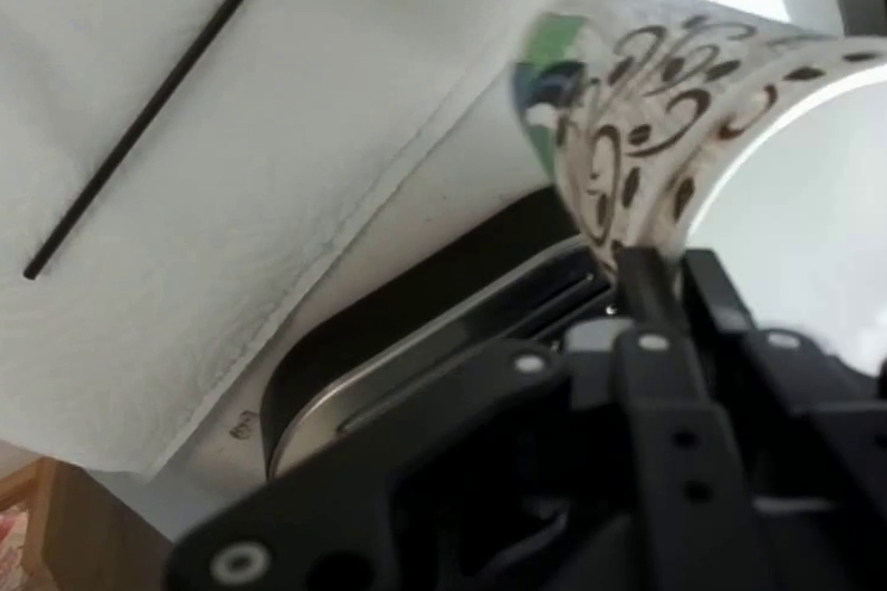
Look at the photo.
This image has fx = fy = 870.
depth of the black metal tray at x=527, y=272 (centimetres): 31
